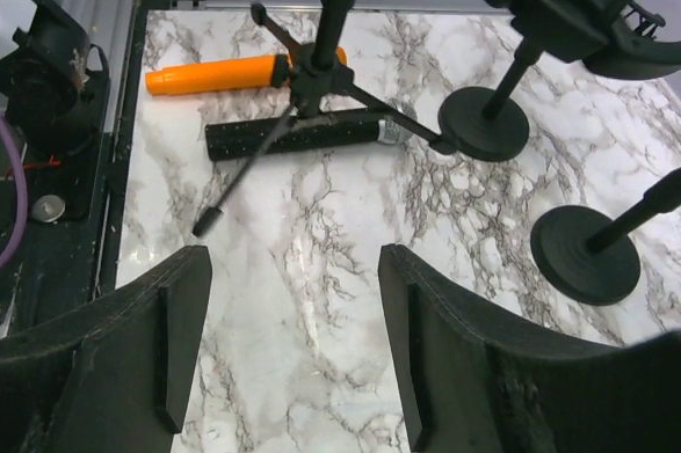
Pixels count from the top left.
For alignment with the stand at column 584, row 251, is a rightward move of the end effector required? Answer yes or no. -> yes
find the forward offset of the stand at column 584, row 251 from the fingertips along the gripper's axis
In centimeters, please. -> 16.8 cm in the pointing direction.
